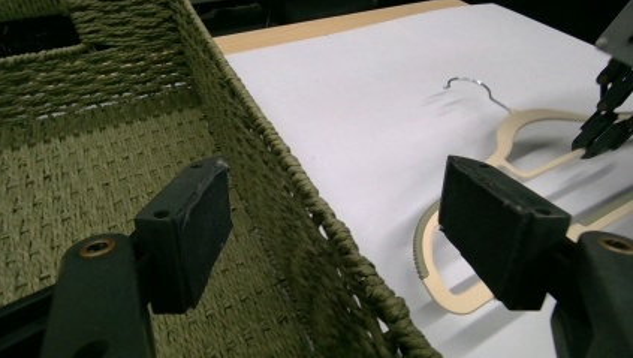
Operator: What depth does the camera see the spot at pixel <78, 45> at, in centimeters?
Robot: 29.8 cm.
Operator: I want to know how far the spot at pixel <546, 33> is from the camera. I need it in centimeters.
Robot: 56.2 cm.
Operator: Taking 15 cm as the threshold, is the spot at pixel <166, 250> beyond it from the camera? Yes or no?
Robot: No.
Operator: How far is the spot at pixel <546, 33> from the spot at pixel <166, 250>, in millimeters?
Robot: 708 mm.
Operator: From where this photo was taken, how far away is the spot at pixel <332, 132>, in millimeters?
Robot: 345 mm.
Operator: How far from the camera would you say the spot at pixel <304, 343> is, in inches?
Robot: 7.9 in.
